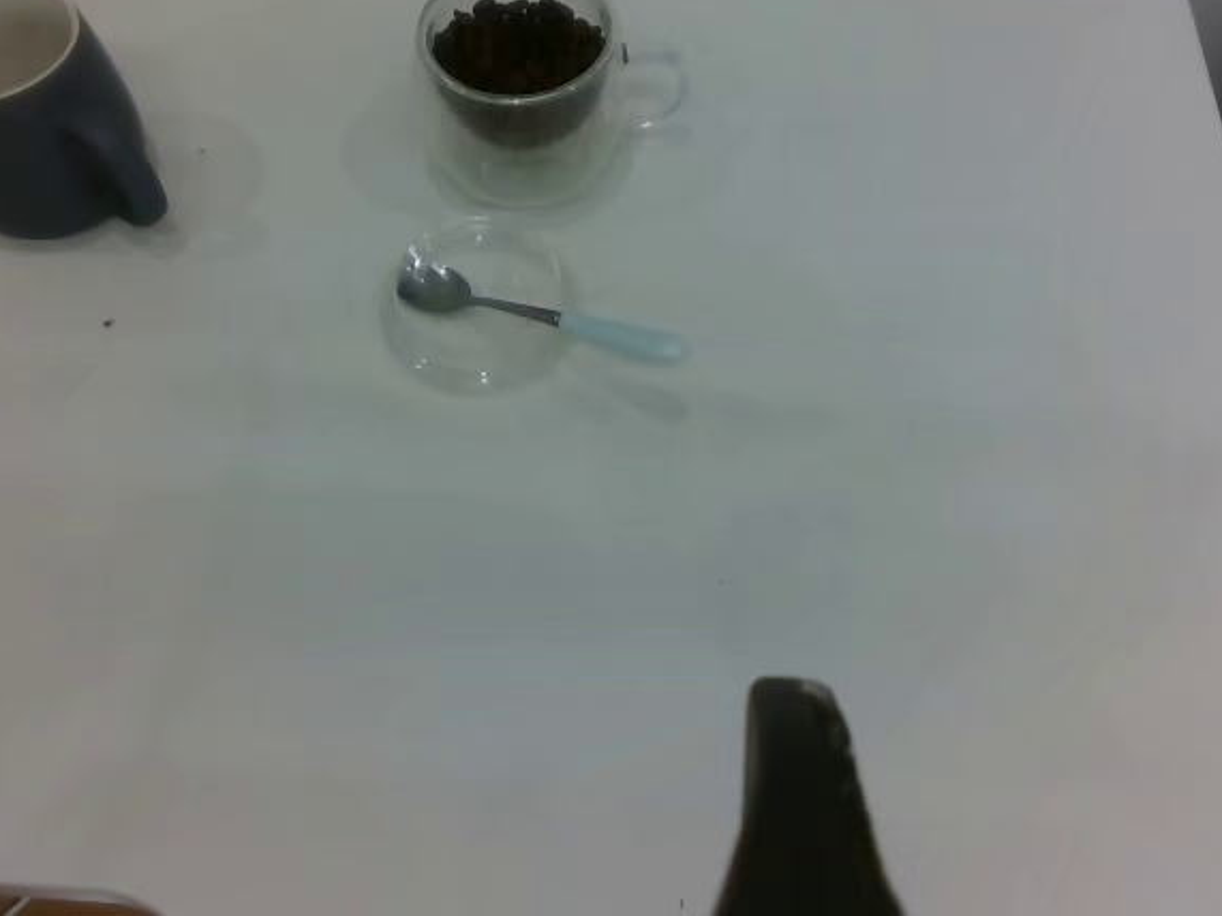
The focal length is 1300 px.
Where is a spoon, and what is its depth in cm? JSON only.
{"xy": [429, 285], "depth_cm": 58.0}
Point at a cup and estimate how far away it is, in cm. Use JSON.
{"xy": [24, 118], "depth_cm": 53.9}
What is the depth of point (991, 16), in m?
0.661
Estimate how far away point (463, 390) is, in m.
0.554
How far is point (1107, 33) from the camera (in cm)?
65.3
